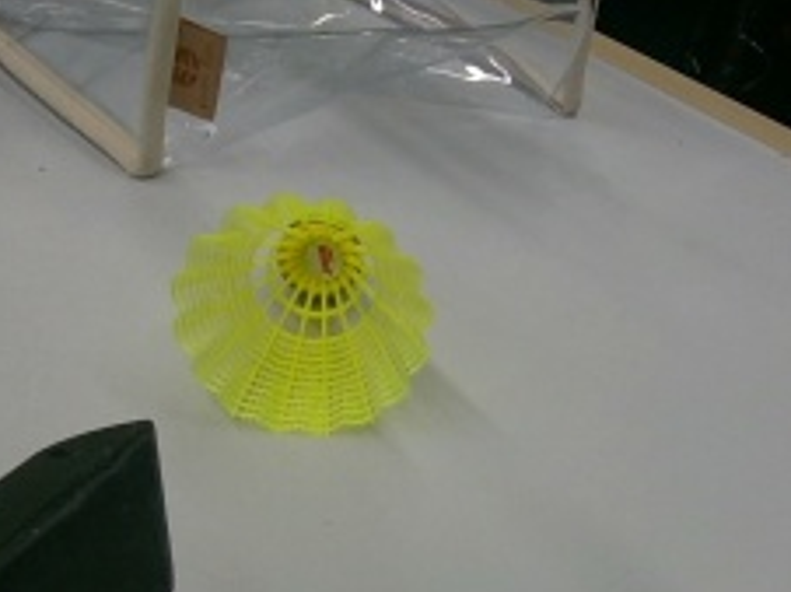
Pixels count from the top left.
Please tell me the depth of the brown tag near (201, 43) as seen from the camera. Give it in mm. about 269 mm
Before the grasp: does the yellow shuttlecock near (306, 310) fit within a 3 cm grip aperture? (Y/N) N
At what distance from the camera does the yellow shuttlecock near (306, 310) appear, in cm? about 23.0 cm
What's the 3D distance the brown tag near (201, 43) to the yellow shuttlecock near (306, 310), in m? about 0.117 m
